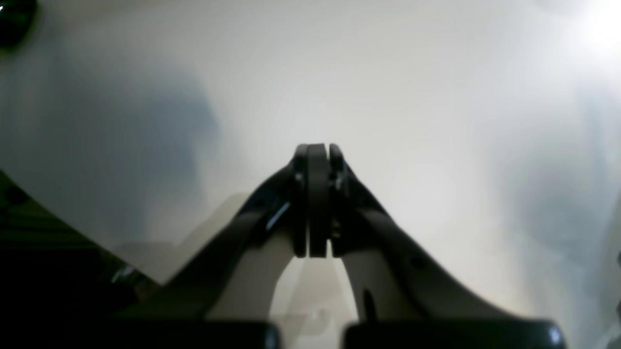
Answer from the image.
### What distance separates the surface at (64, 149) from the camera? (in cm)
22.1

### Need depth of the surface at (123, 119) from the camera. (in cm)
22.7

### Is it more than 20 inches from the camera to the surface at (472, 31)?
No

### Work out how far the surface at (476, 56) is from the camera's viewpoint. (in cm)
23.4

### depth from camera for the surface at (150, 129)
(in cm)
22.5

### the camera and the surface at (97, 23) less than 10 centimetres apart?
No

